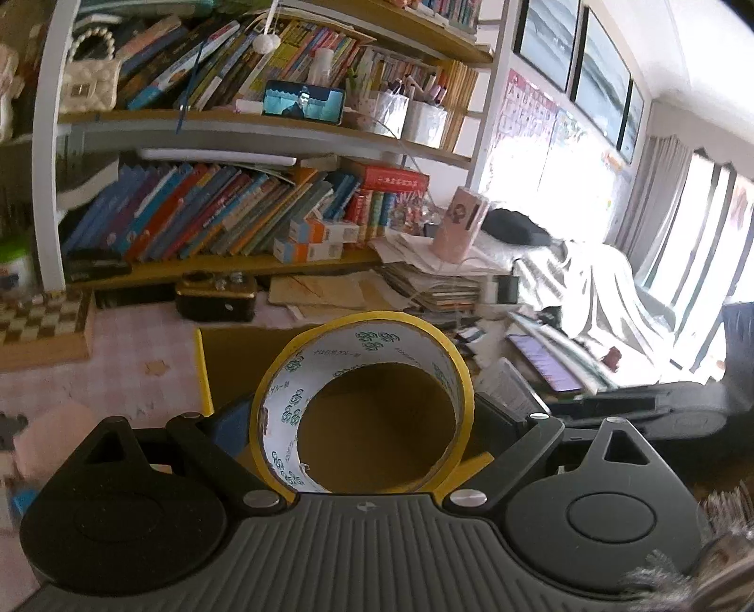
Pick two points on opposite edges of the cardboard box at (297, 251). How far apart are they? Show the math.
Actual size: about 15.2 cm
Opposite edges: (273, 250), (341, 255)
Size in pixels = sqrt((341 - 273)^2 + (255 - 250)^2) = 68 px
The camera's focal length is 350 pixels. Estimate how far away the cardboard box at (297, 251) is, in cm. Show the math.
Distance = focal length * actual size / size in pixels = 350 * 15.2 / 68 = 78.2 cm
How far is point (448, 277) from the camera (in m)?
0.716
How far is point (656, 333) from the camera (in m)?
2.015
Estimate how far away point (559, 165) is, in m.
1.603
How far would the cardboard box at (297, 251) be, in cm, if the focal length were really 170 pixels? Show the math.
Distance = focal length * actual size / size in pixels = 170 * 15.2 / 68 = 38.0 cm
